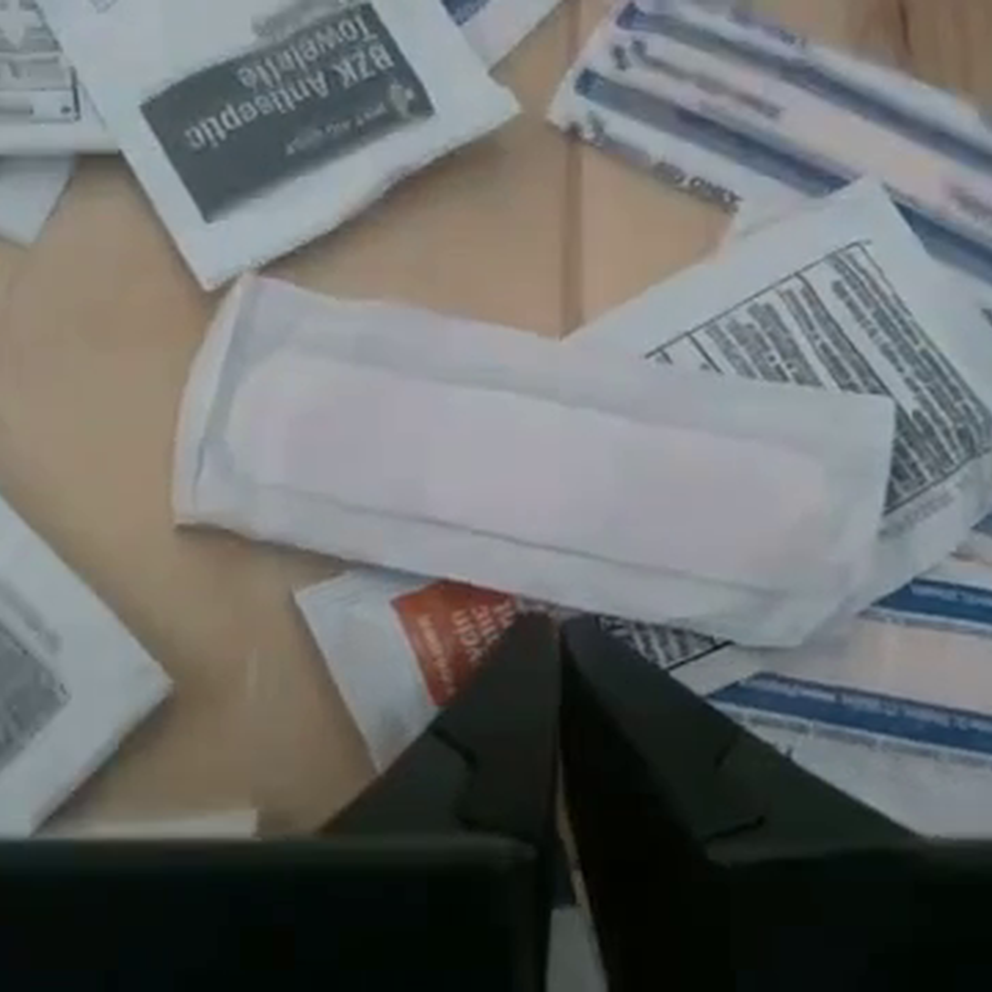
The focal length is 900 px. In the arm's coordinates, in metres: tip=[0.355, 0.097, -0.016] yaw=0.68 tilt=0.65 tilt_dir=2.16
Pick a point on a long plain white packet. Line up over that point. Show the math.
Long plain white packet: pixel (527, 483)
Where the gripper would land: (555, 659)
Offset right in the image: about -0.004 m
Offset up in the image: about 0.022 m
Image right, in the arm's axes = (cos(yaw), sin(yaw)) = (cos(0.68), sin(0.68)) = (0.778, 0.629)
Image up, in the arm's axes = (-sin(yaw), cos(yaw)) = (-0.629, 0.778)
Move = offset right * image right + offset up * image up = -0.004 * (0.778, 0.629) + 0.022 * (-0.629, 0.778) = (-0.017, 0.015) m
New position = tip + move = (0.355, 0.097) + (-0.017, 0.015) = (0.338, 0.112) m
Length of the move = sqrt((-0.017)^2 + 0.015^2) = 0.023 m
Lined up before the move (within 0.02 m)? 0.023 >= 0.02, so no
